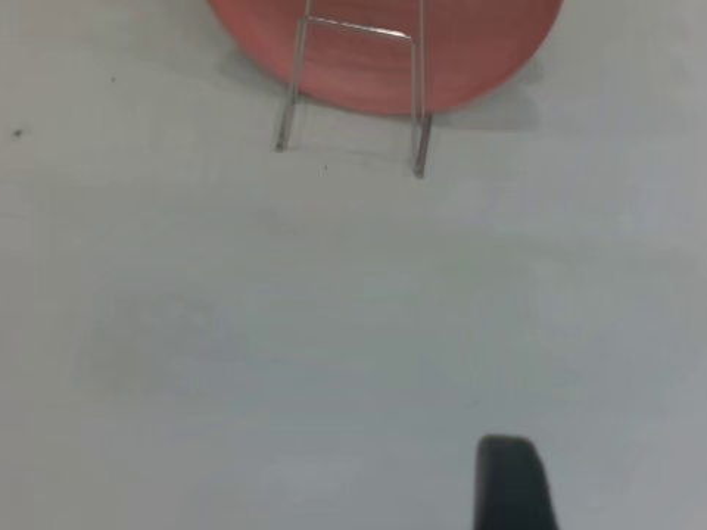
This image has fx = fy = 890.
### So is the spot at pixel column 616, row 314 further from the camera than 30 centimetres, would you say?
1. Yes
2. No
1

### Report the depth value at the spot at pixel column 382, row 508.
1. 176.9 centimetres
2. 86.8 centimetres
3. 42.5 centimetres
3

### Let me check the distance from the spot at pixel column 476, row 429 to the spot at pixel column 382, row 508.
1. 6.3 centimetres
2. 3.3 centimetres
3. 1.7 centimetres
1

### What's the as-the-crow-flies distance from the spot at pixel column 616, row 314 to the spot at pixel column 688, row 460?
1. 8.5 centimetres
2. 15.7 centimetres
1

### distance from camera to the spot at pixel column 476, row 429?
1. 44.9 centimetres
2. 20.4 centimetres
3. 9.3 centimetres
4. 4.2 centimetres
1

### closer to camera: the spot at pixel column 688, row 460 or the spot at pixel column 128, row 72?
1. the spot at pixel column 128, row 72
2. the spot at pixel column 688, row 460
2

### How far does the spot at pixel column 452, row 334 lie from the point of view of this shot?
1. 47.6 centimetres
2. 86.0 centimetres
1

